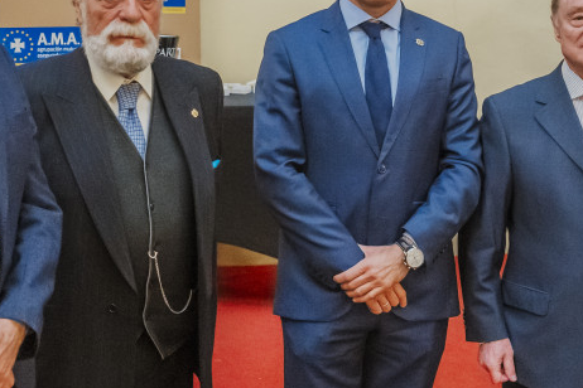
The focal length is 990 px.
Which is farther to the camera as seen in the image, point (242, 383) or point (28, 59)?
point (28, 59)

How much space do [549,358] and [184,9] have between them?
2573 mm

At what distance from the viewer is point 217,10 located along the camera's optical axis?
14.9ft

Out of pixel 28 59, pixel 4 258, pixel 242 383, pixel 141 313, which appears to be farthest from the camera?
pixel 28 59

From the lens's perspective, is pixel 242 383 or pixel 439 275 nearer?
pixel 439 275

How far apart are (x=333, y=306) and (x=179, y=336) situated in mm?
344

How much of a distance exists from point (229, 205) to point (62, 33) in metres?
1.08

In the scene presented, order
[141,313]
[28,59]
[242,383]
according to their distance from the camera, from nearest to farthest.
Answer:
[141,313]
[242,383]
[28,59]

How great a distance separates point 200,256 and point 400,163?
493 millimetres

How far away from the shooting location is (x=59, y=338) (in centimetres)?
212

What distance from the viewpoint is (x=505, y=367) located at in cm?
223

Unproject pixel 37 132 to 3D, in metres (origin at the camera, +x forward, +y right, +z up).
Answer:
(2.11, -0.53, 0.13)

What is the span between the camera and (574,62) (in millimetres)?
2257

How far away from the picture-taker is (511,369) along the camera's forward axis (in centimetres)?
223

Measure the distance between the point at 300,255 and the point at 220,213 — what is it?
1.67 metres

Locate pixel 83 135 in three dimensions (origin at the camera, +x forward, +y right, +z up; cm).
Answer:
(210, -44, 12)

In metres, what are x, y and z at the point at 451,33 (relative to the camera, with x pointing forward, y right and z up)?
(2.33, 0.38, 0.38)

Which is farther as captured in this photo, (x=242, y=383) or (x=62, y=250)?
(x=242, y=383)

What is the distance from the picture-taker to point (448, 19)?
462 cm

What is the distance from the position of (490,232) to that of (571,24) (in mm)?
512

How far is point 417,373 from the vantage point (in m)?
2.25

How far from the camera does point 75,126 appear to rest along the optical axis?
211 cm

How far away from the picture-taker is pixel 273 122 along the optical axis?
224 cm
